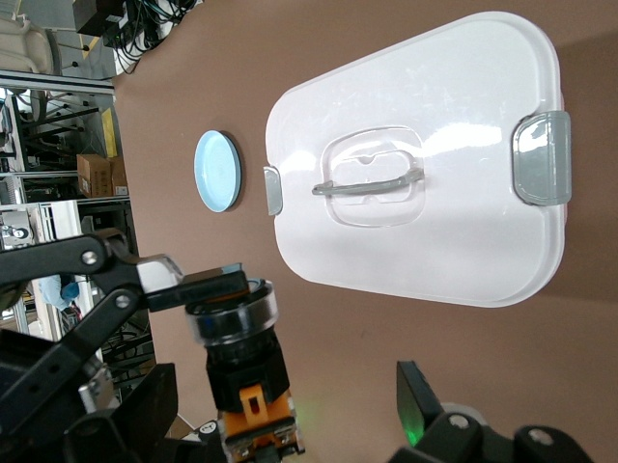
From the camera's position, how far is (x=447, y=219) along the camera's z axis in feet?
1.06

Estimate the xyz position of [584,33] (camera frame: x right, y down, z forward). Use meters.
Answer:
(0.264, -0.193, 0.358)

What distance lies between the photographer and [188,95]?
924 mm

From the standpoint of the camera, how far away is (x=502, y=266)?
295 mm

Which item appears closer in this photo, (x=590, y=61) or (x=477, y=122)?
(x=477, y=122)

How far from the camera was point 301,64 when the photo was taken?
631mm

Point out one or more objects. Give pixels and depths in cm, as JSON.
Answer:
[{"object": "switch", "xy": [241, 362], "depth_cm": 19.0}]

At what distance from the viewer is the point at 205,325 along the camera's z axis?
19.2 centimetres

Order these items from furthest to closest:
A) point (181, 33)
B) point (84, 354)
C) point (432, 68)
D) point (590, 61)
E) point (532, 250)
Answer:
point (181, 33), point (590, 61), point (432, 68), point (532, 250), point (84, 354)

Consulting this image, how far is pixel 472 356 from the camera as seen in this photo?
490 mm

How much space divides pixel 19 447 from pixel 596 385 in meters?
0.49

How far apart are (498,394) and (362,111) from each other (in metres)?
0.39

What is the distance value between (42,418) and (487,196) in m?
0.32

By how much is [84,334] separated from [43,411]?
4.3 cm

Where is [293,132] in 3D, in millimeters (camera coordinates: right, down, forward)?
(-22, -119, 442)

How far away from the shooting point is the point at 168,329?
1276mm

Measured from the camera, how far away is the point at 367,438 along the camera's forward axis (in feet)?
2.15

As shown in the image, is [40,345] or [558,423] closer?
[40,345]
